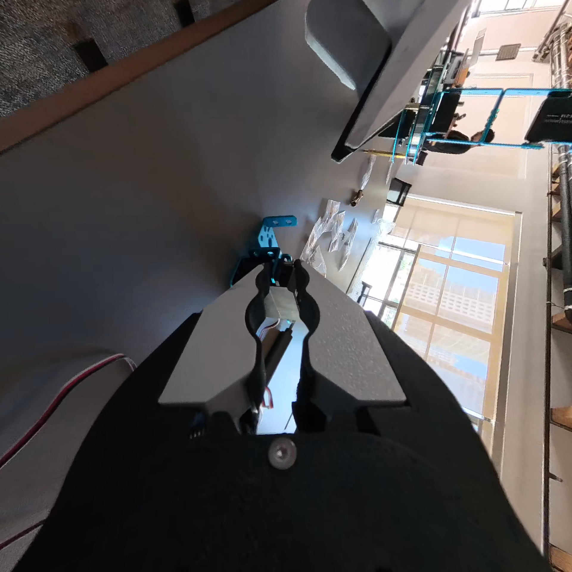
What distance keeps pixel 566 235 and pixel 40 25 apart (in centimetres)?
506.0

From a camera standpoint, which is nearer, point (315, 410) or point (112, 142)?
point (112, 142)

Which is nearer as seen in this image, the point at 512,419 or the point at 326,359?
the point at 326,359

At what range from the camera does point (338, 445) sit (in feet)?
0.168

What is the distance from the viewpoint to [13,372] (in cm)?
7.7

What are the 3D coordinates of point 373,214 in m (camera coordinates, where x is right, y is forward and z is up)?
(0.242, 0.667, 0.198)

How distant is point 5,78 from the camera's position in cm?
68.9

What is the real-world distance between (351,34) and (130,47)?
128.2 centimetres

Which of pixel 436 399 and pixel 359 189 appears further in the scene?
pixel 359 189

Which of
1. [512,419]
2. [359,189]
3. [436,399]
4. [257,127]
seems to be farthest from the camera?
[512,419]

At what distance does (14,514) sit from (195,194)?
0.147 metres

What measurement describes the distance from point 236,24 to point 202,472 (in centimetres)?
16.6

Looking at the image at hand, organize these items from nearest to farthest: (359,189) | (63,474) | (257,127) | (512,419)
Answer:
1. (63,474)
2. (257,127)
3. (359,189)
4. (512,419)

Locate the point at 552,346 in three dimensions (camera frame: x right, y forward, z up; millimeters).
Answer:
(3380, 3044, -773)

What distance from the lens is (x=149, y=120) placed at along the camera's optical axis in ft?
0.292

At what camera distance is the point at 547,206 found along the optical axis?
13.514 ft

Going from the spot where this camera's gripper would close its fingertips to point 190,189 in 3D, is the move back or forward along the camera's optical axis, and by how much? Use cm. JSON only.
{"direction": "back", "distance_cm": 3.9}

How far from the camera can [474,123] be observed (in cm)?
443.4

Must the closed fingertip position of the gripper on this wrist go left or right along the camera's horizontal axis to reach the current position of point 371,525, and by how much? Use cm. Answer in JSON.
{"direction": "right", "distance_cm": 1.6}

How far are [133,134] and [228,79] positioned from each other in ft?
0.190

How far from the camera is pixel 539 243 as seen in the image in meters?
3.809

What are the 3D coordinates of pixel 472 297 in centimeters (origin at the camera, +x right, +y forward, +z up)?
(295.6, 380.0, -18.2)

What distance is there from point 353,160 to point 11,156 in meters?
0.351

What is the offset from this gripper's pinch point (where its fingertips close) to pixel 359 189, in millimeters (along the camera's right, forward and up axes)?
(129, 266, 156)

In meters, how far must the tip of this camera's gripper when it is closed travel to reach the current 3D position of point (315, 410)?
0.096

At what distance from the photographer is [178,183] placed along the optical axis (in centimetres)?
10.8

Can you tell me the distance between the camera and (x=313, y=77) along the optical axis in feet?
0.579
